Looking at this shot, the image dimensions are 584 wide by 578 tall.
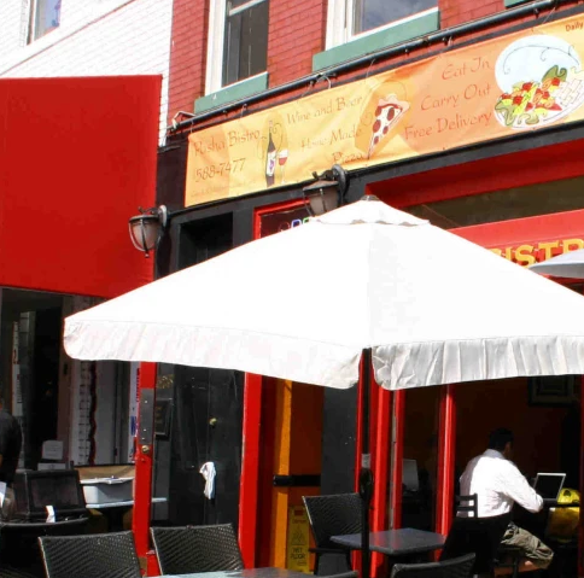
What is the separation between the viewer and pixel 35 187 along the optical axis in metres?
9.38

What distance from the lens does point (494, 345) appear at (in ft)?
13.1

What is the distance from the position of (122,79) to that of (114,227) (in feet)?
4.57

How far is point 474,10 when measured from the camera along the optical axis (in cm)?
722

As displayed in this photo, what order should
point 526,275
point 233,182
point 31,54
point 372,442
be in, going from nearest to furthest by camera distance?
1. point 526,275
2. point 372,442
3. point 233,182
4. point 31,54

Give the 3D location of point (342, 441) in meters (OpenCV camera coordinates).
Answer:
(0.38, 1.14, 7.94)

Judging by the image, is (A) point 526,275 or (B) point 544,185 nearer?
(A) point 526,275

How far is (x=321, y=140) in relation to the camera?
828 cm

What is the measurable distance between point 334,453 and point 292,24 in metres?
3.55

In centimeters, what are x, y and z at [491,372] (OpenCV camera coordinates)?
(75, 31, 396)

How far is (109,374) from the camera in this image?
11588 mm

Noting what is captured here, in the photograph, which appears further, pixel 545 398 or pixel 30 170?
pixel 30 170

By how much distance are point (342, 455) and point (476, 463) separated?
1.21m

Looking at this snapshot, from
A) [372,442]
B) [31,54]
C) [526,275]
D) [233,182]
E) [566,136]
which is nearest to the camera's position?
[526,275]

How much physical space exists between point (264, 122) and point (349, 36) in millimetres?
997

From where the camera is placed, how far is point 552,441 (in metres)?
8.02

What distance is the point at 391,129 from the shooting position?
7.66 m

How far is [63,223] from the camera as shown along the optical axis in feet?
31.3

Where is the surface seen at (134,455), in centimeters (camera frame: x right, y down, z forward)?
(-156, 165, 1048)

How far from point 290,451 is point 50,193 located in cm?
314

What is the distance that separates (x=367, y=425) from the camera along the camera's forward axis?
5.02 meters

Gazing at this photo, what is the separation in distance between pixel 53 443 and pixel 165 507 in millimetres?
2264

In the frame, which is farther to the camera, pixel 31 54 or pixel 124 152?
pixel 31 54
